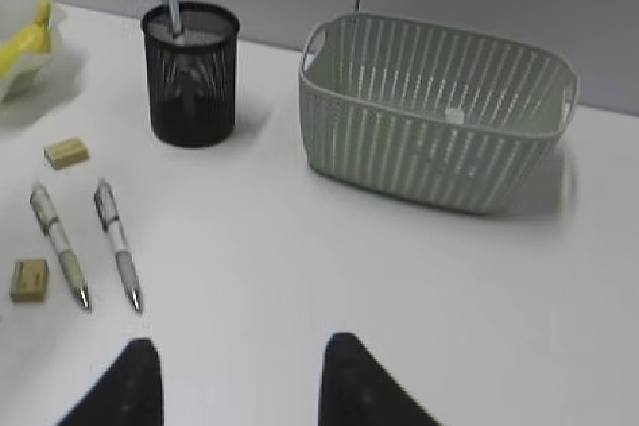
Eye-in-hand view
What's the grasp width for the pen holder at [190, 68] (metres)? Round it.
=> 0.07 m
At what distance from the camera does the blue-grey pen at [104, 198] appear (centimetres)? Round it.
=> 52 cm
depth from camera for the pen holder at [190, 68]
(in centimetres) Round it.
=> 53 cm
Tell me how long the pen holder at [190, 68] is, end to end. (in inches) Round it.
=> 5 in
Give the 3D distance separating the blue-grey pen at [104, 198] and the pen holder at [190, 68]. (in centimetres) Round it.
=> 13 cm
